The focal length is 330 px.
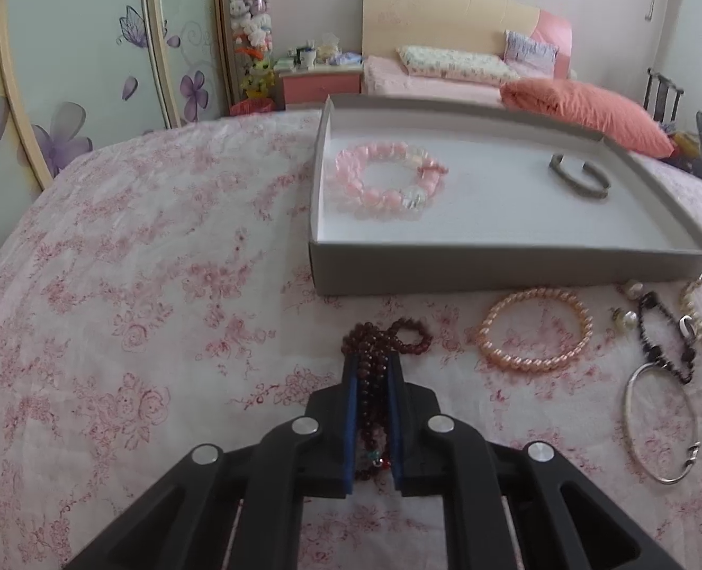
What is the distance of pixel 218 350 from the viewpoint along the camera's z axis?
14.0cm

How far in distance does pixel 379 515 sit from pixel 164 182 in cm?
28.2

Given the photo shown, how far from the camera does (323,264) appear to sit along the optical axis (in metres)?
0.140

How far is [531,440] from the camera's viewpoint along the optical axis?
109mm

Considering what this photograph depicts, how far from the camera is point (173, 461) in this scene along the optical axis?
0.105 meters

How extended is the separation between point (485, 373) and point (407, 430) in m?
0.071

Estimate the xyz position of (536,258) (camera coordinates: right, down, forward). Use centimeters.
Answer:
(8.8, -1.3, 13.7)

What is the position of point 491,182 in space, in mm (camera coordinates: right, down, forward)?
(108, -80, 227)

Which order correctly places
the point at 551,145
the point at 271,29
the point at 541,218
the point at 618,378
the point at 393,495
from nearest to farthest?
the point at 393,495
the point at 618,378
the point at 541,218
the point at 551,145
the point at 271,29

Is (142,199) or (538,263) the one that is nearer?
(538,263)

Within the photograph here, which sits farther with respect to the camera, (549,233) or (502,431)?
(549,233)

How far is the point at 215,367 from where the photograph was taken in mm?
134

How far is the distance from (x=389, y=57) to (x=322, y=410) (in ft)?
7.129

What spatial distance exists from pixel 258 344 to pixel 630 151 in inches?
57.87

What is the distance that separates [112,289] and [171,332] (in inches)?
2.59

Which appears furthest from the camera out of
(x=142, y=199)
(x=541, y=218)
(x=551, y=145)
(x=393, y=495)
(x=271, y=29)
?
(x=271, y=29)

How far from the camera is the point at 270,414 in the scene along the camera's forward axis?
0.121 m

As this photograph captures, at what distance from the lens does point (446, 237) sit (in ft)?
0.609

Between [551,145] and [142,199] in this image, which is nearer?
[142,199]

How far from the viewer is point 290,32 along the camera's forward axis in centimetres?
156.6

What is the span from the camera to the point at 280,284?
16.6cm

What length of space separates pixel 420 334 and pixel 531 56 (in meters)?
2.286

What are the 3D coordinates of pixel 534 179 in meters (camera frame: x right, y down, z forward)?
(0.155, -0.091, 0.235)
